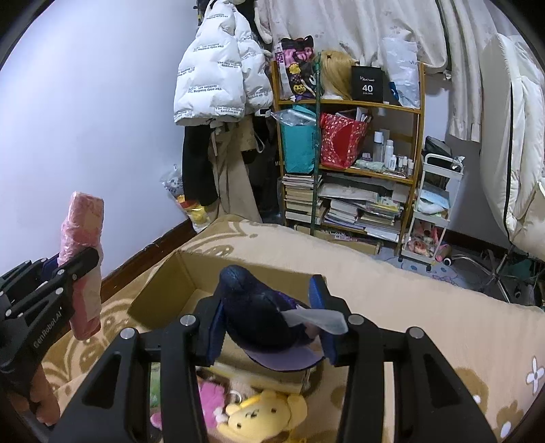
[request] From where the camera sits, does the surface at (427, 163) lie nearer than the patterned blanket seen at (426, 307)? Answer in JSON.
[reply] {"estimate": false}
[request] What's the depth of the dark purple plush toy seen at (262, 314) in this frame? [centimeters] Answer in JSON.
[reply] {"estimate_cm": 8}
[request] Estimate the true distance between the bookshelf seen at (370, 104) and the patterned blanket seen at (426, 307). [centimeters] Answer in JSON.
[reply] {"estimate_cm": 80}
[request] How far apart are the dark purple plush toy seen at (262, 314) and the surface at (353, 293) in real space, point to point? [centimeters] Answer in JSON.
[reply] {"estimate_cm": 34}
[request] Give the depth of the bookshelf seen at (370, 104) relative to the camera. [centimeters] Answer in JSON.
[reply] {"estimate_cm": 72}
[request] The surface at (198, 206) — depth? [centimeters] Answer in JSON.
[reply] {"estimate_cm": 116}
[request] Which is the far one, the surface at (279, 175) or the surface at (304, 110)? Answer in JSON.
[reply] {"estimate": "surface at (279, 175)"}
